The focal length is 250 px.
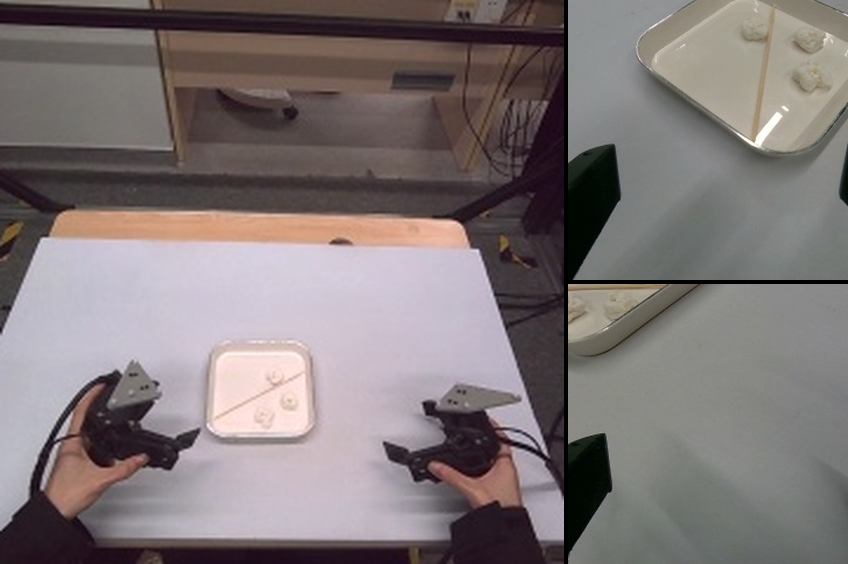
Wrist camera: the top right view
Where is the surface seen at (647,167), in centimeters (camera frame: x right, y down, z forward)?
(-3.8, 1.7, 15.8)

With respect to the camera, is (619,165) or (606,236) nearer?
(606,236)

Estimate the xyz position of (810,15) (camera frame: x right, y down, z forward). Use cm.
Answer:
(9.0, -11.0, 22.4)

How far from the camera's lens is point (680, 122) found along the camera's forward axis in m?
0.176

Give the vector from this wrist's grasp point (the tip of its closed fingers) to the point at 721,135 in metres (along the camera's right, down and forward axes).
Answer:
(0.001, -0.010, 0.057)

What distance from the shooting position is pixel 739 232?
139mm

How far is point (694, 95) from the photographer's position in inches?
7.35

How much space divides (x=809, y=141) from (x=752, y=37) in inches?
4.22

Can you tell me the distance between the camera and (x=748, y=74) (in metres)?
0.197

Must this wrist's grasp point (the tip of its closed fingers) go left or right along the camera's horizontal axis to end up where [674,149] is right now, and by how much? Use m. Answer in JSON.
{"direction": "left", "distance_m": 0.029}

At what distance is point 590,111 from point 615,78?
34 mm

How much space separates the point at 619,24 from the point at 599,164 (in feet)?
0.644

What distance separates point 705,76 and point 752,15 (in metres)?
0.089

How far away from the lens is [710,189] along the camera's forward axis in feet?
0.496

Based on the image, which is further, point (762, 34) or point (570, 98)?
point (762, 34)

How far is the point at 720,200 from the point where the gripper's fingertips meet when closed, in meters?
0.044

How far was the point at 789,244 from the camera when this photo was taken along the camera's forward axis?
136 mm

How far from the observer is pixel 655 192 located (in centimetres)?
15.0

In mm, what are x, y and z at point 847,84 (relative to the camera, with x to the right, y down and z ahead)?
(105, -42, 192)

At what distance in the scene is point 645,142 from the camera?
16.7cm

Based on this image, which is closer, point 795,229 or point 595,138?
point 795,229

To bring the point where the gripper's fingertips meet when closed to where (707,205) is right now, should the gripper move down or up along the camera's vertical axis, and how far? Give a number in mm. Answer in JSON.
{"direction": "down", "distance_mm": 31}

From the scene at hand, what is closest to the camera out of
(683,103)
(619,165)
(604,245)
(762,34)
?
(604,245)

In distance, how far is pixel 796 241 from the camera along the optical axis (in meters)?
0.137

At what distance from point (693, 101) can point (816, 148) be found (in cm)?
8.6

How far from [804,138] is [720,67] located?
0.085m

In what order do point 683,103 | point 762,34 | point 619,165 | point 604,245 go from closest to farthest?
point 604,245 → point 619,165 → point 683,103 → point 762,34
